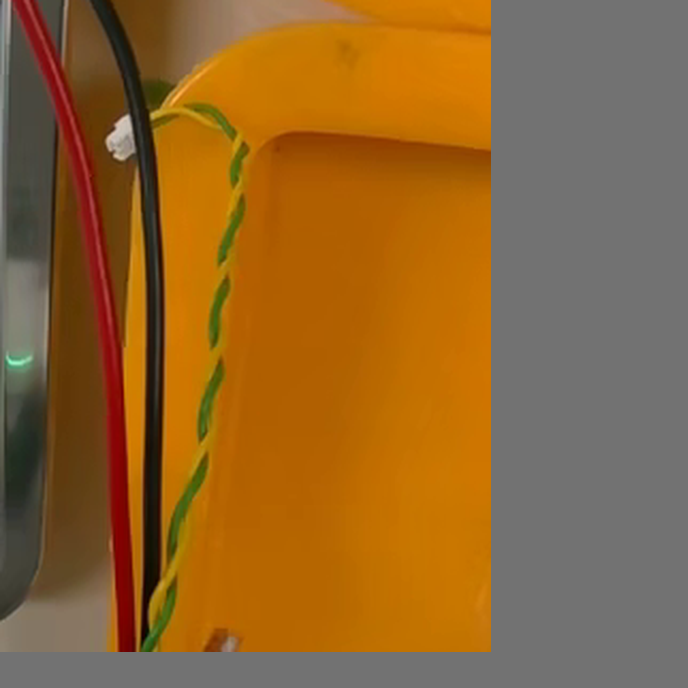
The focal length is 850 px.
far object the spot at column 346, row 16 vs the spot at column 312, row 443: the spot at column 312, row 443
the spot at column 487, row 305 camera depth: 0.20 metres
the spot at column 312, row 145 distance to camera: 0.19 metres
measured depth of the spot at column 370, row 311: 0.20 metres
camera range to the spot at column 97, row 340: 0.21 metres
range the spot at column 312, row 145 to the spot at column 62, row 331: 0.08 metres
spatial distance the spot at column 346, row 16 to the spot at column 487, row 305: 0.09 metres
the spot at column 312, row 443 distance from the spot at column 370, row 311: 0.04 metres
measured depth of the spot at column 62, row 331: 0.21 metres
